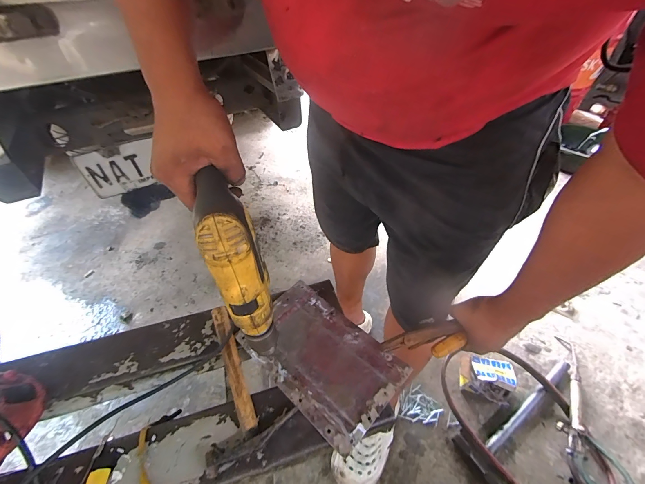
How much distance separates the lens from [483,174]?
37.9 centimetres

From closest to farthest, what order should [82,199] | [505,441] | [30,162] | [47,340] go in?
[30,162] < [505,441] < [47,340] < [82,199]

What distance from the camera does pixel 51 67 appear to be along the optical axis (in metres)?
0.54

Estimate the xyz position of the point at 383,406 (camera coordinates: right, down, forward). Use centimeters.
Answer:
(8.9, 24.0, 42.7)

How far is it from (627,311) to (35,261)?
2307 mm

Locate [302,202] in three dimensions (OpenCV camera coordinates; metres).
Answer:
(-0.105, -0.206, 1.510)

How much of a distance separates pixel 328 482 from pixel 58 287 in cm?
117.2

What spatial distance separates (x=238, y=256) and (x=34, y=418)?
37.1cm

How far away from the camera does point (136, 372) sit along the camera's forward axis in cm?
45.9

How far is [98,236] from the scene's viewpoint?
4.261ft

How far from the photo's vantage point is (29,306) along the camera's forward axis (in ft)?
3.44

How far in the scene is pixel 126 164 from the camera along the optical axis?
0.78 m

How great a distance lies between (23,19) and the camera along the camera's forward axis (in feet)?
1.50

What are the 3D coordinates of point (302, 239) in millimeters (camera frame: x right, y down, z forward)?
(-93, -10, 1343)

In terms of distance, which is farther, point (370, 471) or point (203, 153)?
point (370, 471)

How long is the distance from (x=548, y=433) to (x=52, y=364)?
1.20 meters

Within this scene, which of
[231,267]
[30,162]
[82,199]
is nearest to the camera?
[231,267]

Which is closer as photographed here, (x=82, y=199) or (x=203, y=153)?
(x=203, y=153)

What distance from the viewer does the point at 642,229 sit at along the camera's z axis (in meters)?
0.26

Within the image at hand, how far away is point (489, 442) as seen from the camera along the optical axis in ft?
2.68

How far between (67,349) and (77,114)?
570 mm

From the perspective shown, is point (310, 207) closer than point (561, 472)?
No

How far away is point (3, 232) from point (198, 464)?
4.872 ft
